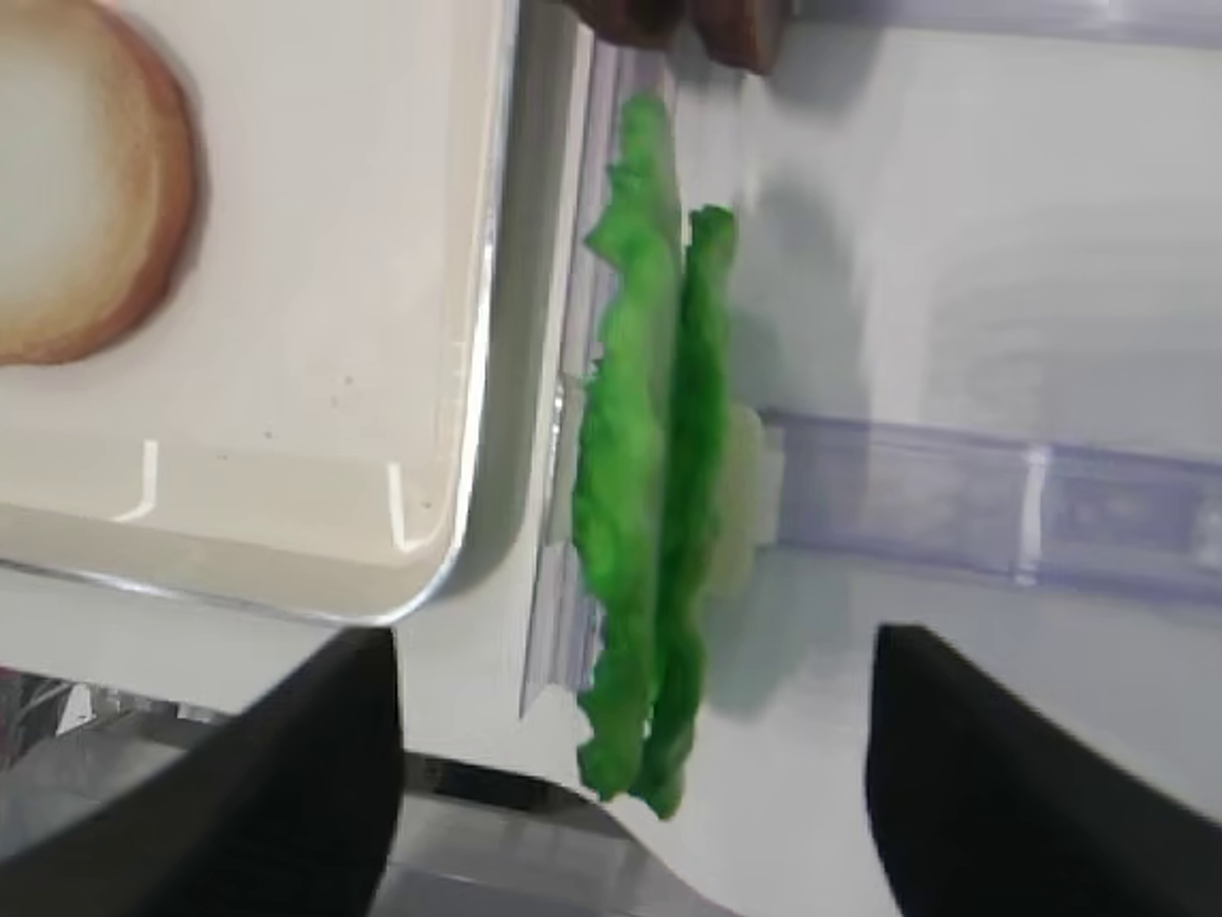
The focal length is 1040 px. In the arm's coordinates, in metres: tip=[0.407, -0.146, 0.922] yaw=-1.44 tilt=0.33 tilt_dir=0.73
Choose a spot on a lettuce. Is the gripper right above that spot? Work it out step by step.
Lettuce: at (652, 460)
Going straight down, the gripper lands at: (667, 638)
Offset right in the picture ≈ -0.001 m
Offset up in the picture ≈ 0.025 m
Picture right, in the arm's axes = (cos(yaw), sin(yaw)) = (cos(-1.44), sin(-1.44)) = (0.130, -0.991)
Picture up, in the arm's axes = (-sin(yaw), cos(yaw)) = (0.991, 0.130)
Move = offset right * picture right + offset up * picture up = -0.001 * (0.130, -0.991) + 0.025 * (0.991, 0.130) = (0.025, 0.004) m
Goal = tip + move = (0.407, -0.146) + (0.025, 0.004) = (0.432, -0.142) m
Length of the move = sqrt(0.025^2 + 0.004^2) = 0.025 m
Lined up (within 0.02 m)? 0.025 >= 0.02, so no
